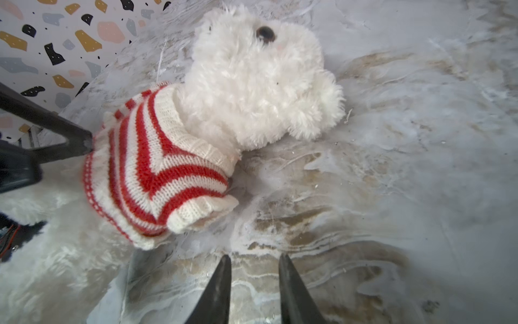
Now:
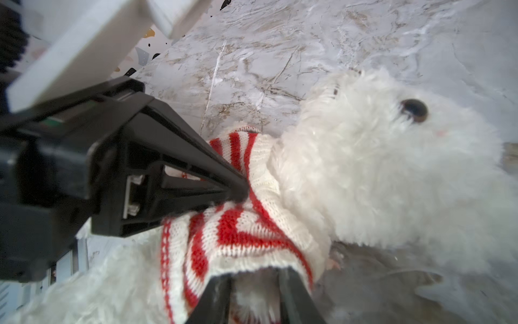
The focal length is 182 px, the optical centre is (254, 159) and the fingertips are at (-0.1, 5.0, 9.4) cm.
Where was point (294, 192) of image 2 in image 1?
[196, 115]
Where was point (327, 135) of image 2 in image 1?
[209, 64]
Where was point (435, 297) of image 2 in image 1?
[316, 166]
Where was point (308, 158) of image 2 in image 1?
[202, 86]
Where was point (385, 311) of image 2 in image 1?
[285, 187]
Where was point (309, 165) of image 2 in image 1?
[204, 92]
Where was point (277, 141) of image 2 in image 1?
[181, 82]
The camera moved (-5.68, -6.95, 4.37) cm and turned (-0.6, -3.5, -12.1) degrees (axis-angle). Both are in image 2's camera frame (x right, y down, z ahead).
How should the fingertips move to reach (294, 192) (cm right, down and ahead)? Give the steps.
Match in image 1: (196, 115)
Lens distortion: small
Corrected for the turn = (196, 115) rotated by (0.6, 3.5, 12.1) degrees = (218, 104)
Shift in y = 104 - 192 = -88 px
Pixels from centre = 104 - 159 = -55 px
Depth = (focal length · move down - pixels from centre · move ahead) / shift = (182 · (-6.95) - (-55) · 4.37) / (-88) = (-1264.9 - (-240.35)) / (-88) = -1024.55 / (-88) = 11.6 cm
Right of the camera = (x - centre x) · depth / focal length = (294 - 254) · 11.6 / 182 = 2.5 cm
Down from the camera = (y - centre y) · depth / focal length = (192 - 159) · 11.6 / 182 = 2.1 cm
From the fingertips = (right, down, depth) - fingertips = (2.5, 2.1, 11.6) - (-0.1, 5.0, 9.4) = (2.6, -2.9, 2.2) cm
Between the fingers? no
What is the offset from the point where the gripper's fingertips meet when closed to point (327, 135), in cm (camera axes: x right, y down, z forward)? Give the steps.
Match in image 1: (209, 64)
Lens distortion: small
Corrected for the turn = (209, 64) rotated by (0.6, 3.5, 12.1) degrees = (241, 56)
Shift in x = 241 - 327 = -86 px
Pixels from centre = 241 - 254 = -13 px
Depth = (focal length · move right - pixels from centre · move ahead) / shift = (182 · (-5.68) - (-13) · 4.37) / (-86) = (-1033.76 - (-56.81)) / (-86) = -976.95 / (-86) = 11.4 cm
Right of the camera = (x - centre x) · depth / focal length = (327 - 254) · 11.4 / 182 = 4.6 cm
Down from the camera = (y - centre y) · depth / focal length = (135 - 159) · 11.4 / 182 = -1.5 cm
From the fingertips = (right, down, depth) - fingertips = (4.6, -1.5, 11.4) - (-0.1, 5.0, 9.4) = (4.7, -6.5, 2.0) cm
Between the fingers? no
